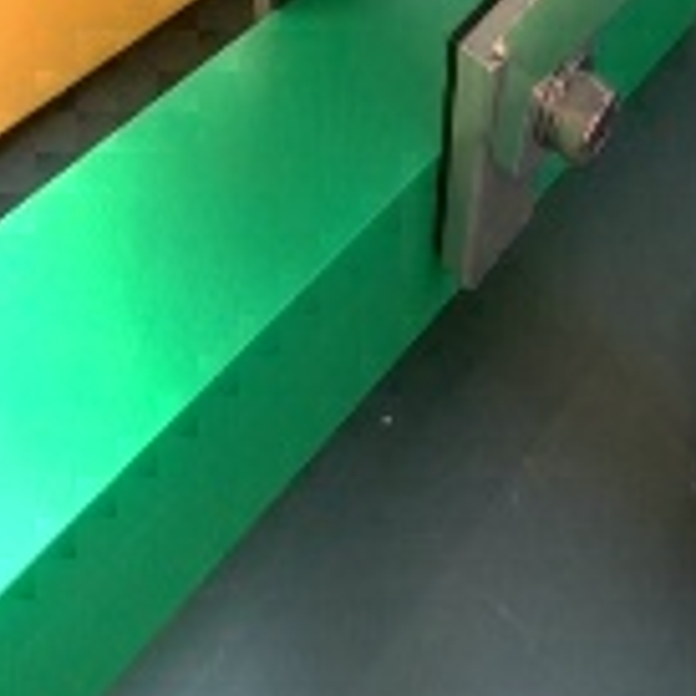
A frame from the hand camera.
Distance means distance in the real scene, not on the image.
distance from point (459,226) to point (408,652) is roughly 5.4 cm
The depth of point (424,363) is 14.9 cm.
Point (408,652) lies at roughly 12.5 cm from the camera.
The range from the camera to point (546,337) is 15.3 cm.
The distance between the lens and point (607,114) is 11.6 cm.
